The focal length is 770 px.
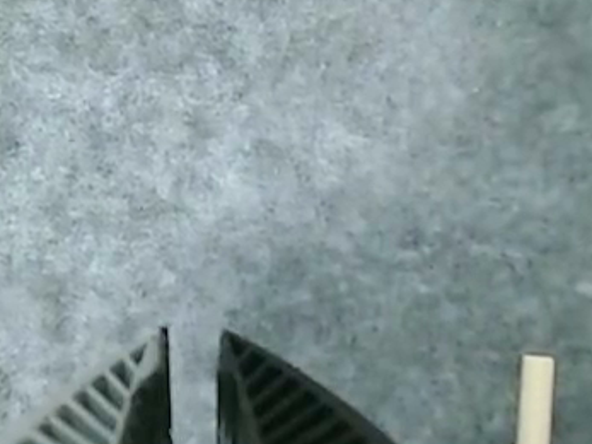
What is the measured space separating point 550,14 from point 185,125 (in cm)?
7.7

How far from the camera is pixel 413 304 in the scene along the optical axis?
0.153 meters

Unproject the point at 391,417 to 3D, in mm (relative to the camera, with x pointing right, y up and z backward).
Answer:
(18, -38, -151)

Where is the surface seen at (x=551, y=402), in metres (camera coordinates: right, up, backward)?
(0.049, -0.034, -0.150)

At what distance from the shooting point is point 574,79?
0.158 m

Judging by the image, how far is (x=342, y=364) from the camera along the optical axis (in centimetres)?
15.2

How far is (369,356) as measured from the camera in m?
0.152

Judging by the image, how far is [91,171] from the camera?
0.157 m

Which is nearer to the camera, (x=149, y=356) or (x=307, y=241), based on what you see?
(x=149, y=356)

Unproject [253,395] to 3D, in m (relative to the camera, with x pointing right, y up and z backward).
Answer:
(-0.006, -0.026, -0.113)

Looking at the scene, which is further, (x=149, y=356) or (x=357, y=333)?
(x=357, y=333)

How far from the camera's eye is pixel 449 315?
0.153 m

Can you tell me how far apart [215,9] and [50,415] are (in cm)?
9.3

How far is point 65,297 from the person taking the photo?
15.4cm

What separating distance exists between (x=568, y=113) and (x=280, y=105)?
2.25 inches

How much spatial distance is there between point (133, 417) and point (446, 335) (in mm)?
71

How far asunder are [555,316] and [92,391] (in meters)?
0.091

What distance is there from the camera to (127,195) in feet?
0.512

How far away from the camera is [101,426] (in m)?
0.100
